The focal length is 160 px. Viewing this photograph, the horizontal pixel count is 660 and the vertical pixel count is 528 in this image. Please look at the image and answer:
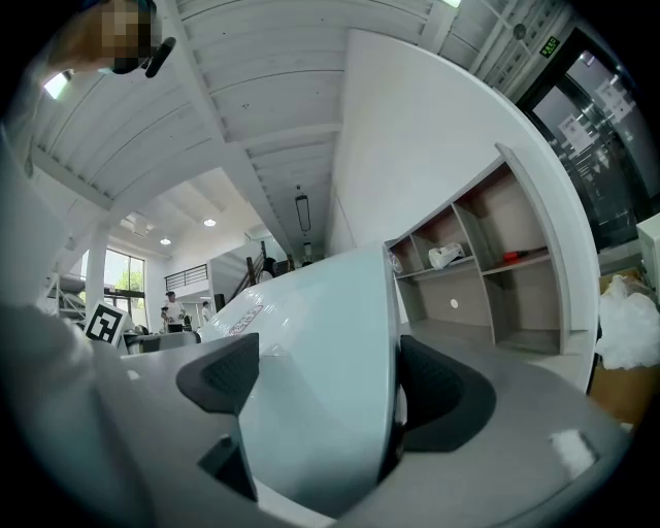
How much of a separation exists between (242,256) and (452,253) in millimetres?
5231

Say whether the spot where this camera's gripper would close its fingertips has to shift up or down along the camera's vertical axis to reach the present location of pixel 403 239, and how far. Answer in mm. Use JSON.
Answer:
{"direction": "up", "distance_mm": 195}

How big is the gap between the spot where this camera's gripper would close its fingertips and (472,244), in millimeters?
619

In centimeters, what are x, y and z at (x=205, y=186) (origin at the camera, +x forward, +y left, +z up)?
(419.8, 429.9, 265.2)

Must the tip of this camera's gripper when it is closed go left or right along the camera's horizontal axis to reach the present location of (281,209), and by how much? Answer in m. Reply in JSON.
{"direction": "left", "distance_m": 0.979}

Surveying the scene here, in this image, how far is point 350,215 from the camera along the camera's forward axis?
2016 millimetres

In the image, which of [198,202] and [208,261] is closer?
[208,261]

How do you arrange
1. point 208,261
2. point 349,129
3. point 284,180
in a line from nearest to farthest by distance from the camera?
point 349,129, point 284,180, point 208,261

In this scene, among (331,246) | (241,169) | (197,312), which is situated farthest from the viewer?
(197,312)

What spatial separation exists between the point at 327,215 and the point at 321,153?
5.557 feet

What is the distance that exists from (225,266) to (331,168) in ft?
10.60

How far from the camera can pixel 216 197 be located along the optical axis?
15.918ft

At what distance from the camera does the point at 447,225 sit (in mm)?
657

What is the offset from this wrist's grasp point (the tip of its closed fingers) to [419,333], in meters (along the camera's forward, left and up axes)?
(0.682, -0.519, -0.355)

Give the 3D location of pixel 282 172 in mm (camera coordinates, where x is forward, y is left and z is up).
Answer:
(2036, 709, 1319)

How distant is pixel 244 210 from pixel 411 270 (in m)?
6.94

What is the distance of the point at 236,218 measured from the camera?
20.410ft

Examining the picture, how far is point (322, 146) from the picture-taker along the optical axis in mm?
1792

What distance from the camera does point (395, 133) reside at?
2.517 feet

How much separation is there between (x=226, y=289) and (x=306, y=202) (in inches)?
106.02

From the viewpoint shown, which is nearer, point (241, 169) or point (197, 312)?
point (241, 169)

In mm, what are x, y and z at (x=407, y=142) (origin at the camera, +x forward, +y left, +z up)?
(710, -442, 690)

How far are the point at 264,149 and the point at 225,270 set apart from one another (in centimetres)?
293.1

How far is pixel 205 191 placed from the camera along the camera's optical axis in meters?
4.38

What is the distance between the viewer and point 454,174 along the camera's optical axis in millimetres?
530

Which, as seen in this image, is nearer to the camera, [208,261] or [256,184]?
[256,184]

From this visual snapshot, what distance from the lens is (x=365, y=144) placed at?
113.0 cm
